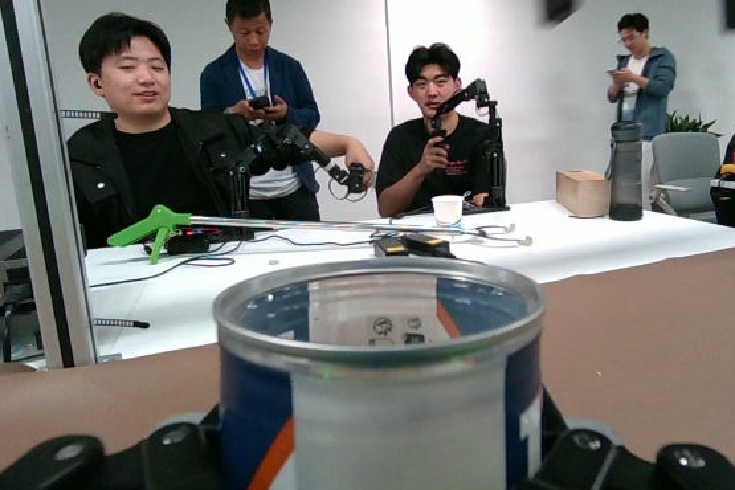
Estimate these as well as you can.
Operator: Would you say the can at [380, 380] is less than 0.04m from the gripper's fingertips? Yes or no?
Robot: no
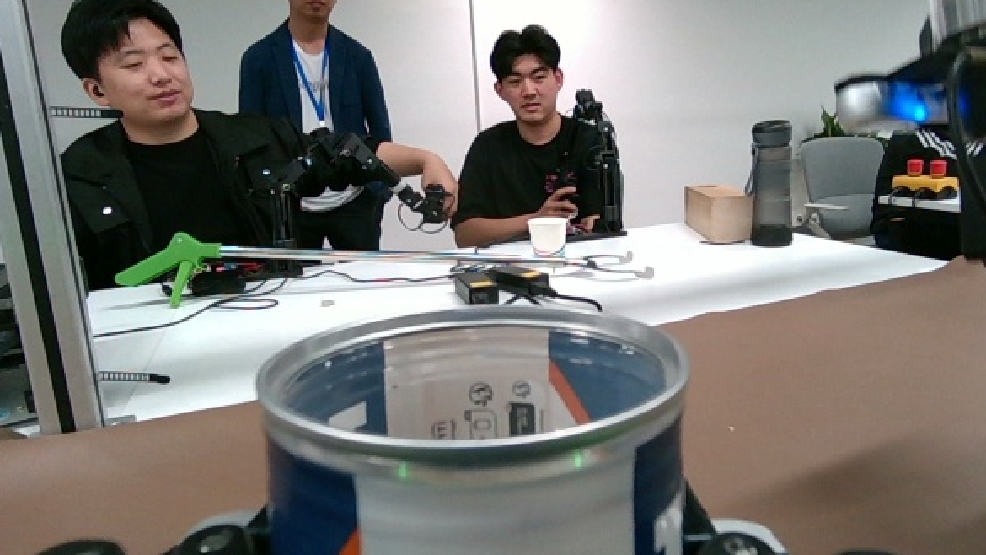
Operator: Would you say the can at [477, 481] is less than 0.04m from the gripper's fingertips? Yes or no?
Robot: no
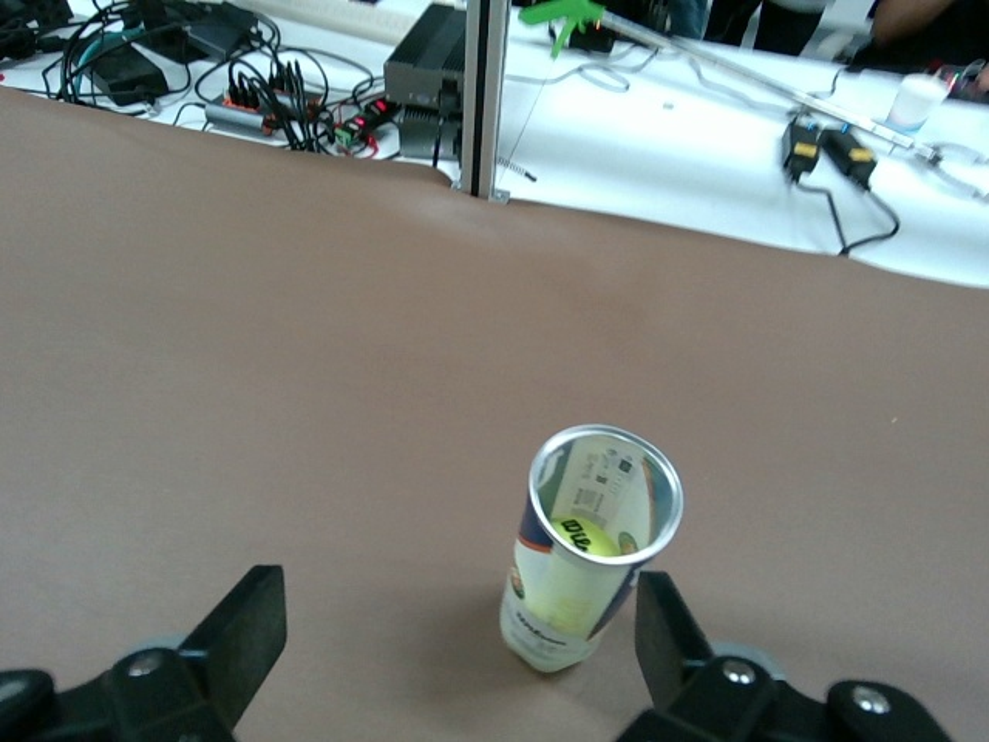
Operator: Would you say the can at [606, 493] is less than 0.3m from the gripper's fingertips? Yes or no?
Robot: yes
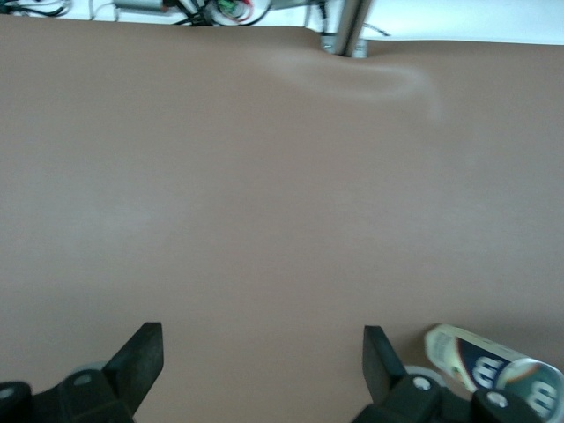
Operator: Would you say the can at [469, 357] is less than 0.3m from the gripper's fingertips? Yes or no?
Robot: no
